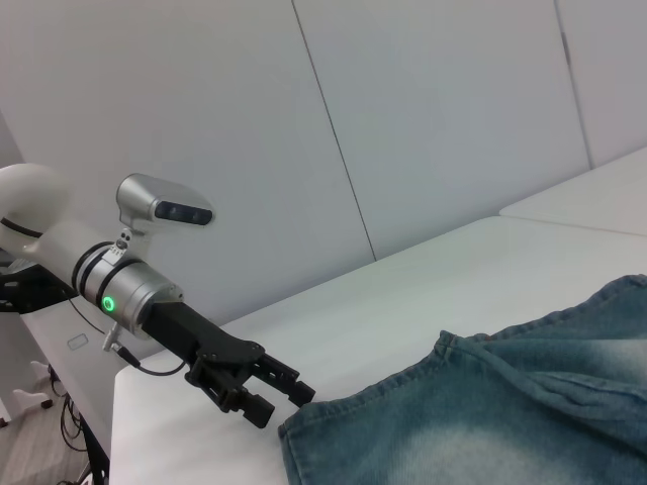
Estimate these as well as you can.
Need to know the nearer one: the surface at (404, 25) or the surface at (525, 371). the surface at (525, 371)
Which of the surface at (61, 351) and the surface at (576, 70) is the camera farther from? the surface at (61, 351)
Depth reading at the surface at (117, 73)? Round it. 79 cm
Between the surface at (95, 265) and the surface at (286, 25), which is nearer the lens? the surface at (95, 265)
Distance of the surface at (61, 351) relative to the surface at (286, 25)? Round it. 73 cm
